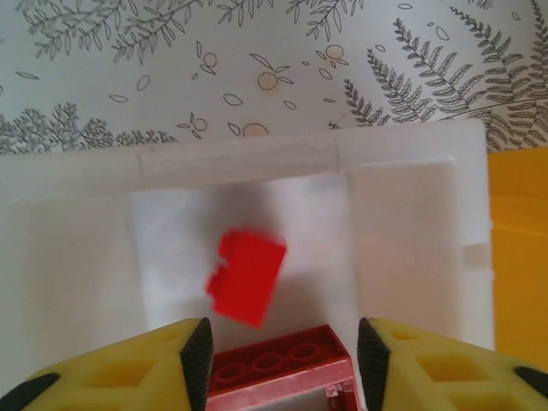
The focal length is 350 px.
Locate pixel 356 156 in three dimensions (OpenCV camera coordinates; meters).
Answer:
(0.020, -0.012, 0.082)

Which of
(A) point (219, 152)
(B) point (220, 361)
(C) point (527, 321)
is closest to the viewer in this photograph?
(A) point (219, 152)

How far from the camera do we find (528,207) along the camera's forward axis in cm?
12.1

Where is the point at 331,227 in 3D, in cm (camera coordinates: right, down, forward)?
(2.7, 1.0, 16.2)

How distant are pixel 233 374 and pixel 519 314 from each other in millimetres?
119

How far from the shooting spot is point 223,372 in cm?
14.2

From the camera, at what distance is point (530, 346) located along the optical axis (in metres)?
0.128

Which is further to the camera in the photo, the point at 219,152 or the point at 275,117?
the point at 275,117

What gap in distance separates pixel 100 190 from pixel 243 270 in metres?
0.061

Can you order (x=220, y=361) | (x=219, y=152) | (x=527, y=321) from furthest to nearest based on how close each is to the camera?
(x=220, y=361), (x=527, y=321), (x=219, y=152)

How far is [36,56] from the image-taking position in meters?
0.143

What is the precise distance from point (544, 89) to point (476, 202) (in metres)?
0.134

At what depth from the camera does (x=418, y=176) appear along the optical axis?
0.315 ft

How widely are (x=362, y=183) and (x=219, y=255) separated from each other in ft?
0.245

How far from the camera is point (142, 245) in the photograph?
0.500 ft

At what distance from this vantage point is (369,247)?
165 mm

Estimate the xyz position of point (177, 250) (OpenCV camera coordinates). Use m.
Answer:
(-0.043, 0.020, 0.154)

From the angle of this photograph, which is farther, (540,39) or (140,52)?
(540,39)

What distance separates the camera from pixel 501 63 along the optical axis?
167mm

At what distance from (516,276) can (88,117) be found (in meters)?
0.189

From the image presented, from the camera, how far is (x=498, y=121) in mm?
169

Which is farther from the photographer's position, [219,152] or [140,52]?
[140,52]
